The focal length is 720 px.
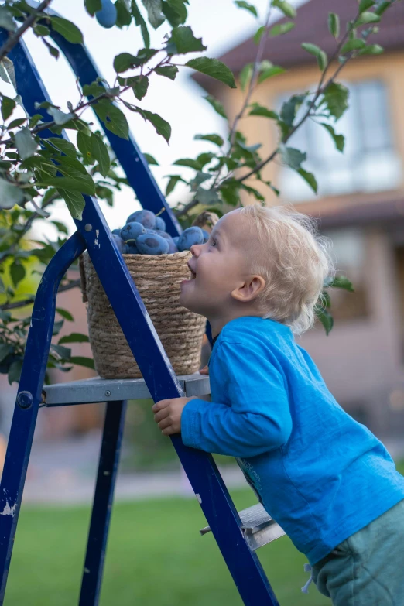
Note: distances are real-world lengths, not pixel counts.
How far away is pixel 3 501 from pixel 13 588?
364 centimetres

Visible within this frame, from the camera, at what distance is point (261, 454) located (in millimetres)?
1394

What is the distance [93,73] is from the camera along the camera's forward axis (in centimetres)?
176

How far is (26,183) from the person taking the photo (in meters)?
1.18

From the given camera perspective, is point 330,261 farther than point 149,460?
No

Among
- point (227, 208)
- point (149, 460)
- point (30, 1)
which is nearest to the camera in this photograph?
point (30, 1)

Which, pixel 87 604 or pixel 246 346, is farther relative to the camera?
pixel 87 604

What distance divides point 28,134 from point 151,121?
31cm

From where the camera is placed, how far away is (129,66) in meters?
1.28

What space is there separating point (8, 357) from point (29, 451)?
35 centimetres

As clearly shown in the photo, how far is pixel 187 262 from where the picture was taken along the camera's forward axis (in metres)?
1.60

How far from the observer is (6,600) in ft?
14.1

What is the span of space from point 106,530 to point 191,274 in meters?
0.71

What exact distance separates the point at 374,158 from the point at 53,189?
34.0ft

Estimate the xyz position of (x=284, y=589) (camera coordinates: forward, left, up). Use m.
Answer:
(4.18, -0.48, -1.67)

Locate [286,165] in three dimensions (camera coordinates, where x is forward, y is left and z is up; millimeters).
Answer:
(1880, -222, 361)

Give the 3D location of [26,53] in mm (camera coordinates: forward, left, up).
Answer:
(1568, 384, 546)

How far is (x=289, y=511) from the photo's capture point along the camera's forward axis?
1.37m

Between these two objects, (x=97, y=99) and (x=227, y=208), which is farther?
(x=227, y=208)

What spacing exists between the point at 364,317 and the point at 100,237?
10.4m

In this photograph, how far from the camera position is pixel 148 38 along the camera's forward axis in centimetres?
137

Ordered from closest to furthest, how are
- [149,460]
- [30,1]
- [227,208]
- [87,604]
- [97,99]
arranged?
[97,99]
[30,1]
[87,604]
[227,208]
[149,460]

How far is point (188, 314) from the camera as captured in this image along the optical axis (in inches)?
65.6
